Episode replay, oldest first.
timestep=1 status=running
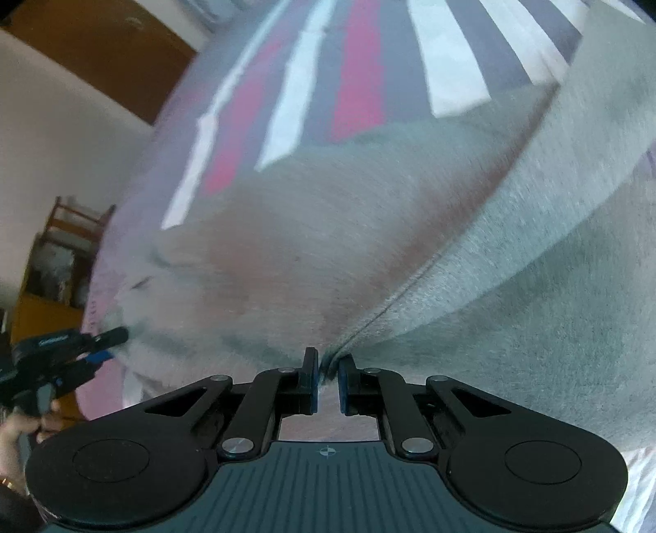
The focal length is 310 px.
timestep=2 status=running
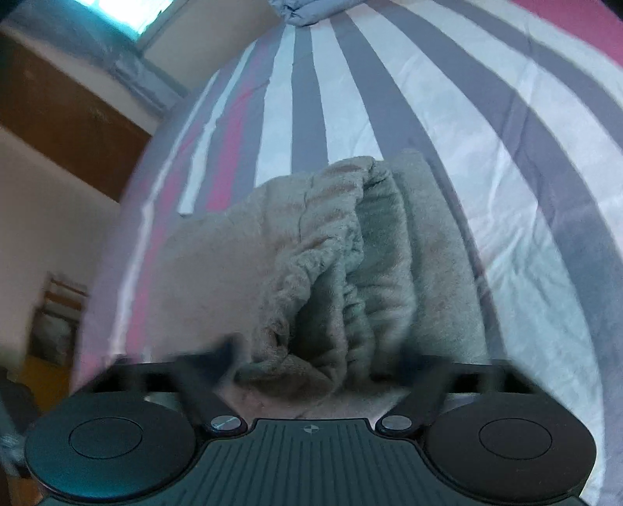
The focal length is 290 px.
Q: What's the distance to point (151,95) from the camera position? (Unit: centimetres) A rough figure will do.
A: 130 cm
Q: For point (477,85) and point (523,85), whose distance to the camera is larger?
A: point (477,85)
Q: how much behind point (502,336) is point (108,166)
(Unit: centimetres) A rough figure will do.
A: 164 cm
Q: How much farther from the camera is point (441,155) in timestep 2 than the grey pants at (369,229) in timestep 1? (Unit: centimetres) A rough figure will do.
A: 4 cm
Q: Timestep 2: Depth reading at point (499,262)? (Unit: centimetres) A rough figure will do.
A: 16 cm
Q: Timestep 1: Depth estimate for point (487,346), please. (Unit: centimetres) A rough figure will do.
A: 14 cm
